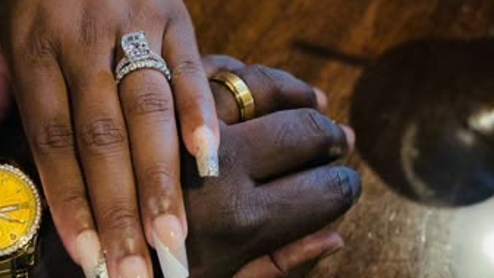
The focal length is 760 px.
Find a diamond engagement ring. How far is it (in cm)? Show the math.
Pixel: (139, 57)
Endpoints: (120, 46), (170, 73)
Size in the image = √((170 − 120)² + (73 − 46)²) = 57 px
Actual size ≈ 2.2 cm
Depth = focal length × actual size ÷ size in the image = 760 × 2.2 ÷ 57 = 29.3 cm
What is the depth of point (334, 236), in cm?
30.6
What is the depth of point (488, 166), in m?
0.33
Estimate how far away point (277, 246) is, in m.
0.30
